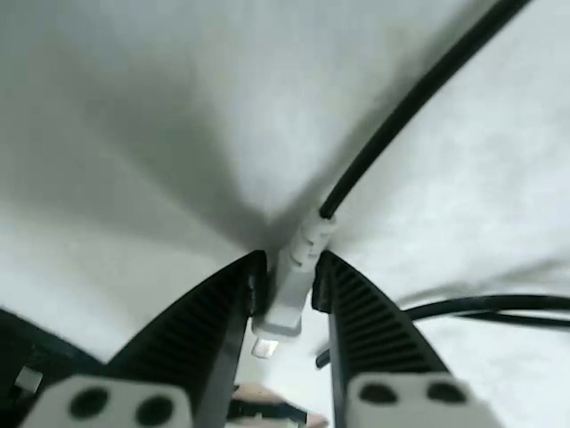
The scene depth at the white two-prong plug located at (287, 289) is 118 mm.
Point (340, 77) sits 81 mm from the camera.
The camera sees point (444, 48) at a depth of 75 mm.
